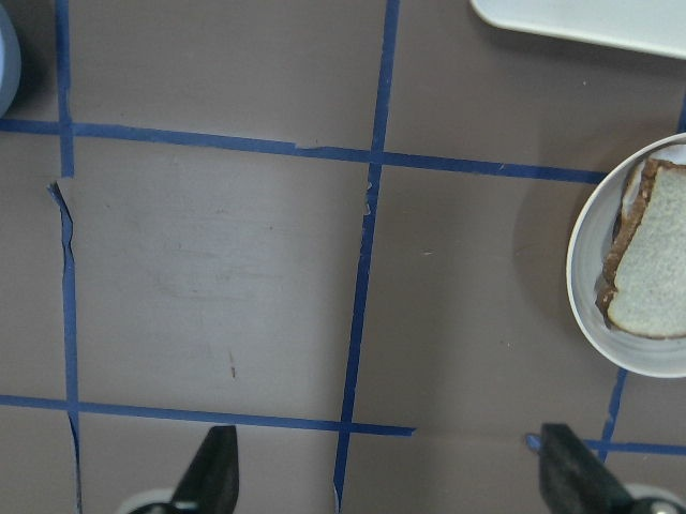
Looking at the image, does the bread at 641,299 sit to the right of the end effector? yes
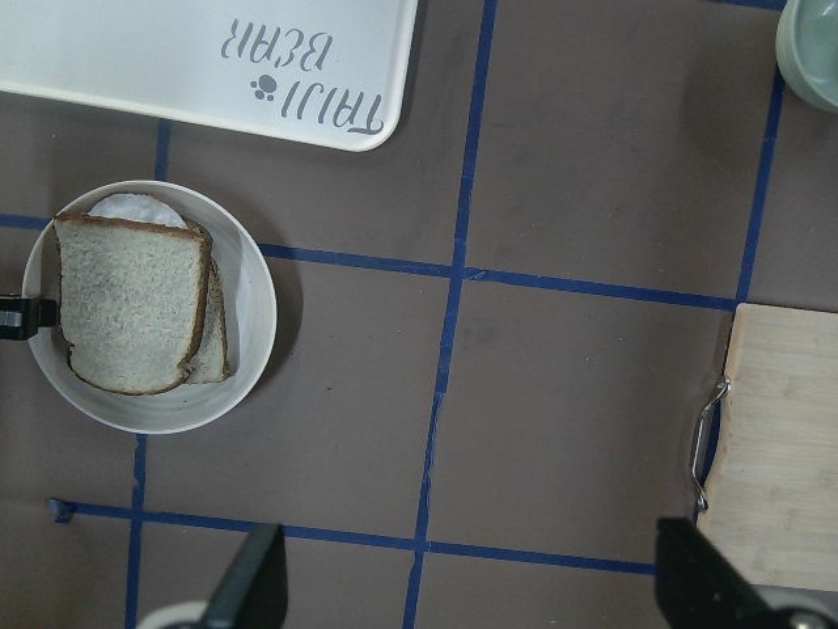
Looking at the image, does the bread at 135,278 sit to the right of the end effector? no
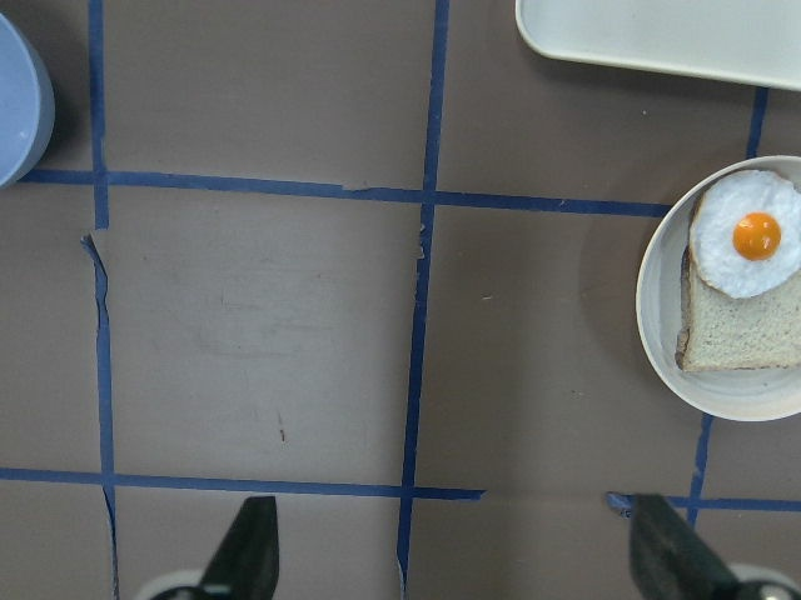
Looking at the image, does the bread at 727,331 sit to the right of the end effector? yes
